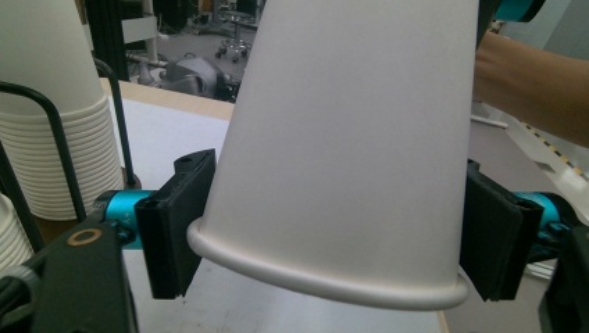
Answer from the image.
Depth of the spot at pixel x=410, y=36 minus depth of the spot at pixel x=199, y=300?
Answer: Something like -15.6 centimeters.
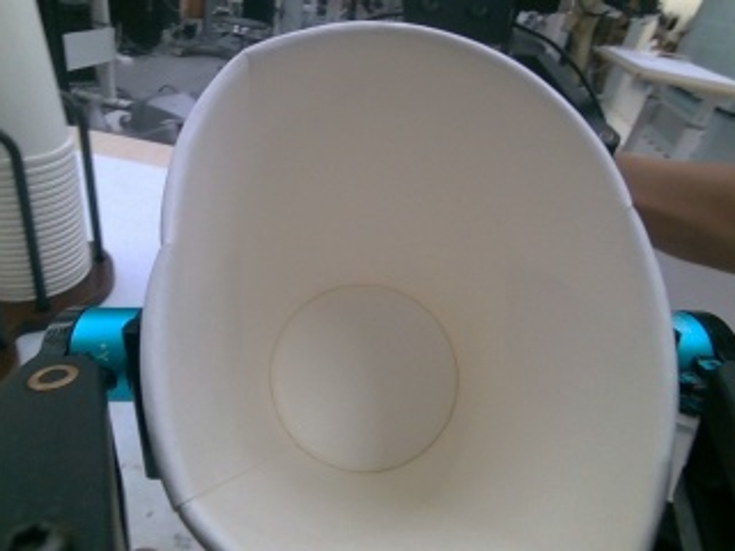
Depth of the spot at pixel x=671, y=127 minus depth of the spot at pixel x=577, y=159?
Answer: Something like 347.2 centimeters.
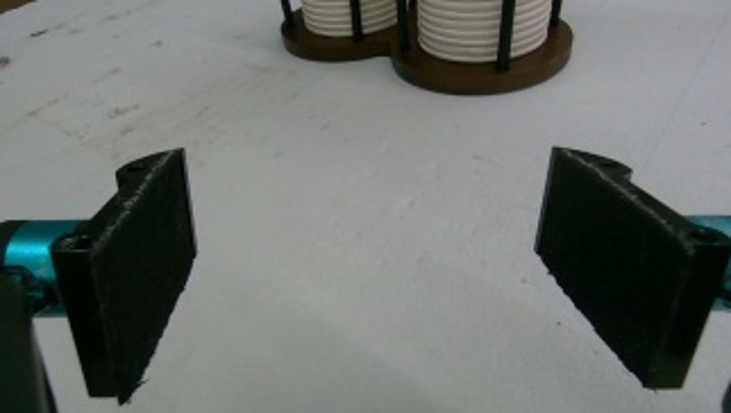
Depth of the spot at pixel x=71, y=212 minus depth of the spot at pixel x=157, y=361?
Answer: Something like 7.2 centimeters.
